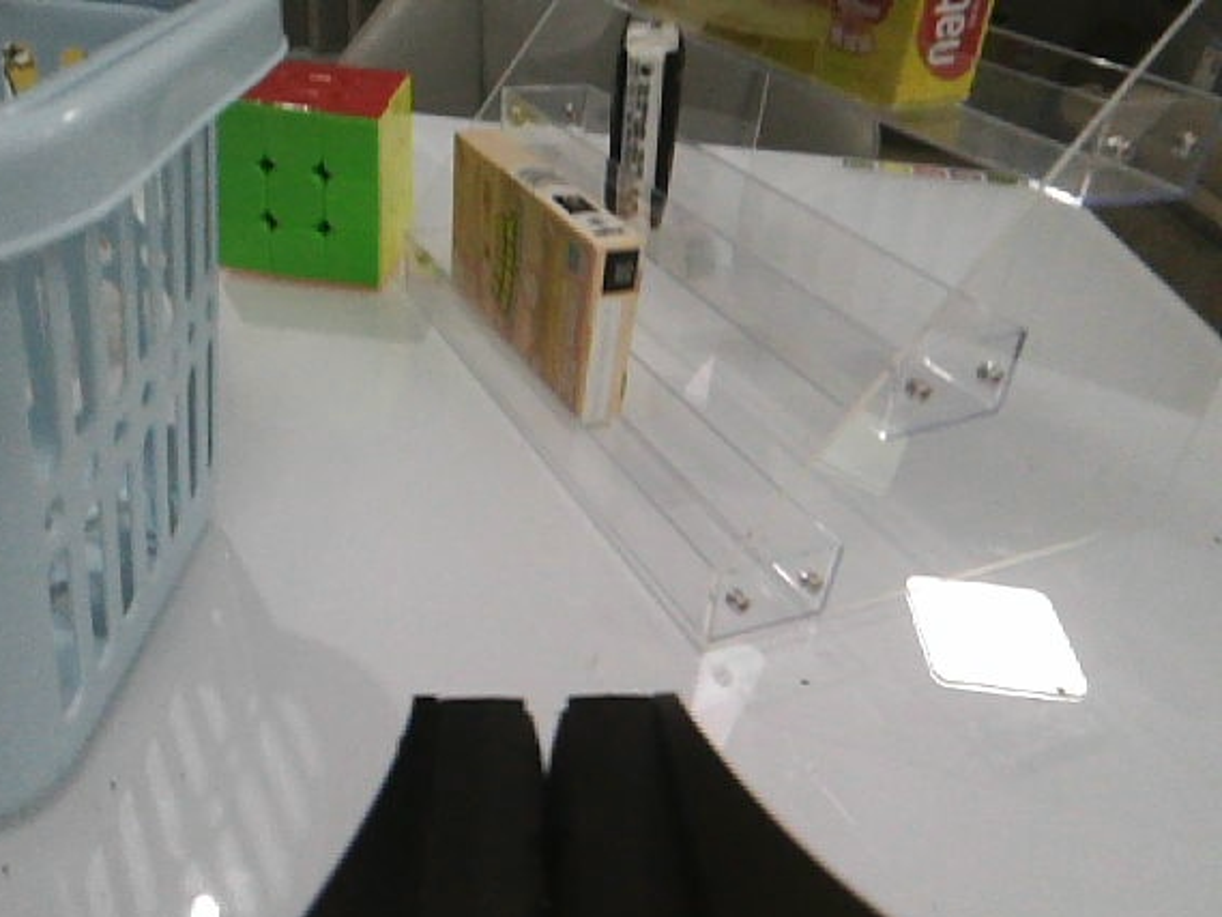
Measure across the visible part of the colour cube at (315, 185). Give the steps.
Actual size ≈ 12.0 cm
Opposite edges: (315, 63), (315, 282)
Size in the image = 282 - 63 = 219 px
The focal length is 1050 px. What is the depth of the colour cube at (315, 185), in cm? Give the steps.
Depth = focal length · actual size / size in the image = 1050 · 12.0 / 219 = 57.5 cm
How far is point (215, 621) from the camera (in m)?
0.357
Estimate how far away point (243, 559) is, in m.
0.384
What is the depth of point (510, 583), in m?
0.386
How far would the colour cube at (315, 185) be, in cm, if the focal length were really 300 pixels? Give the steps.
Depth = focal length · actual size / size in the image = 300 · 12.0 / 219 = 16.4 cm
